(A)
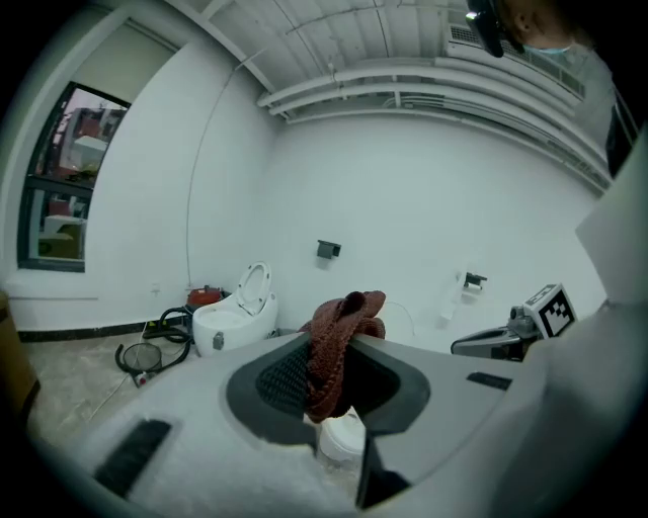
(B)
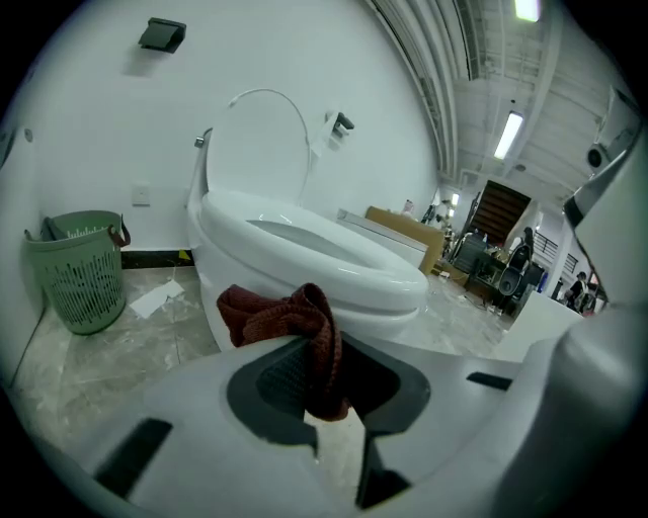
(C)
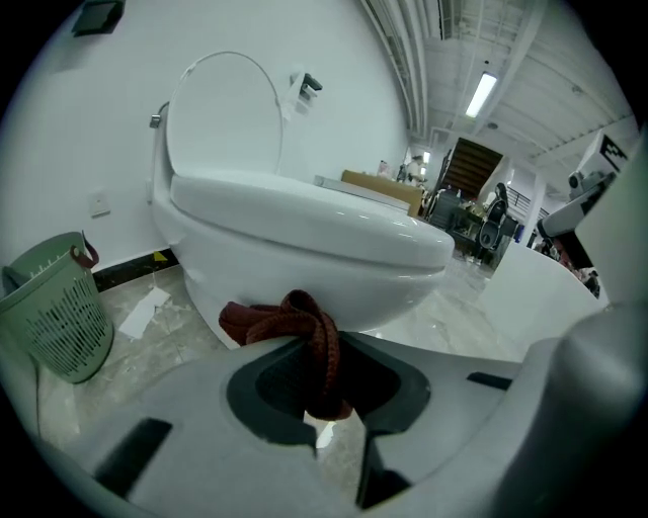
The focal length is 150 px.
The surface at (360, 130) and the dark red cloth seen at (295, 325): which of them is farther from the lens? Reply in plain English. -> Of the two, the surface at (360, 130) and the dark red cloth seen at (295, 325), the farther is the surface at (360, 130).
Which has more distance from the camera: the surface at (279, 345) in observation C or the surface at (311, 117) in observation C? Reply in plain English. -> Between the surface at (311, 117) in observation C and the surface at (279, 345) in observation C, the more distant from the lens is the surface at (311, 117) in observation C.
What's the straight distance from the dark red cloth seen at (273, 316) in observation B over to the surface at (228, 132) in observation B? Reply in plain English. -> The estimated distance from the surface at (228, 132) in observation B to the dark red cloth seen at (273, 316) in observation B is 51.7 centimeters.
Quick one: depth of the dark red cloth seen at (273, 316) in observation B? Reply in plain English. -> Seen from the camera, the dark red cloth seen at (273, 316) in observation B lies at a depth of 10.2 centimeters.
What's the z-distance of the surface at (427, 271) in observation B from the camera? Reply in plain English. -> From where the picture was taken, the surface at (427, 271) in observation B is about 133.0 centimeters away.
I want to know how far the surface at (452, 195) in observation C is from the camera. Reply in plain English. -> Seen from the camera, the surface at (452, 195) in observation C lies at a depth of 308.7 centimeters.
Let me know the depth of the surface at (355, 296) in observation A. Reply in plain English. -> Looking through the camera, the surface at (355, 296) in observation A is about 11.1 centimeters away.
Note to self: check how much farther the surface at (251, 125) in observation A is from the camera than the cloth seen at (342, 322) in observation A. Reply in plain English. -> Taking the cloth seen at (342, 322) in observation A as the reference, the surface at (251, 125) in observation A is farther away by 123.4 centimeters.
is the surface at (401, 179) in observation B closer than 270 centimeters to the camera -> yes
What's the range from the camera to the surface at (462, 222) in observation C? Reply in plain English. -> The z-distance from the camera to the surface at (462, 222) in observation C is 303.8 centimeters.
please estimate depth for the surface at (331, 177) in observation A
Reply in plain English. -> The camera is separated from the surface at (331, 177) in observation A by 135.6 centimeters.
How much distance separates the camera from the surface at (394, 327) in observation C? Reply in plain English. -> Seen from the camera, the surface at (394, 327) in observation C lies at a depth of 58.9 centimeters.
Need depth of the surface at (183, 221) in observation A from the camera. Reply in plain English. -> The camera sees the surface at (183, 221) in observation A at a depth of 105.2 centimeters.
